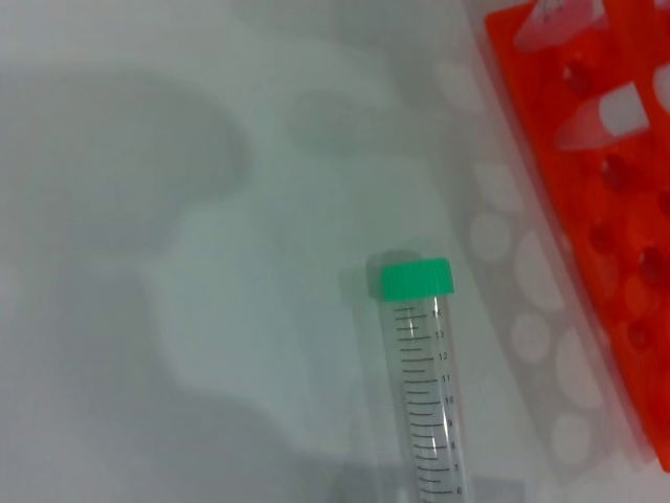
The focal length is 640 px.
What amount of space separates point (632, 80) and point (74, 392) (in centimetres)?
17.2

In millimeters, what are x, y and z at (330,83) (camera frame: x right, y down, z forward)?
(1, -54, 203)

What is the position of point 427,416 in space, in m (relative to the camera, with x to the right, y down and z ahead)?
(0.029, 0.047, 0.186)

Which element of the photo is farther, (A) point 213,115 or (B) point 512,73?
(B) point 512,73

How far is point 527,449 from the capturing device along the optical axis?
21.2 cm

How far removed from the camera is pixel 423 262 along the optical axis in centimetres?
18.6

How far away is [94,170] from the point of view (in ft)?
0.567

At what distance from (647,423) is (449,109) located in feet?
0.421

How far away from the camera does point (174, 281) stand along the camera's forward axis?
17.7 cm

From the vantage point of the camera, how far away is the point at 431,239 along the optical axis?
20.9 cm

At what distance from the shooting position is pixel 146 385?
17.1 centimetres

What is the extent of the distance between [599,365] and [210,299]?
14.0cm

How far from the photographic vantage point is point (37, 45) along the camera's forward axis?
0.172m

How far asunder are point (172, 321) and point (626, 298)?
155 millimetres

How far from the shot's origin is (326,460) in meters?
0.186

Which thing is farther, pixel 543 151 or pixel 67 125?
pixel 543 151

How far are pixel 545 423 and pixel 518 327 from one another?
33mm

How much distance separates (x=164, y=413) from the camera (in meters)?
0.172

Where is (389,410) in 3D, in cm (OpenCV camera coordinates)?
(1.9, 4.8, 19.6)

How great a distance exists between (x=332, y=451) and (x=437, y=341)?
0.044 metres

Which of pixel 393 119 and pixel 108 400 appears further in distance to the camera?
pixel 393 119
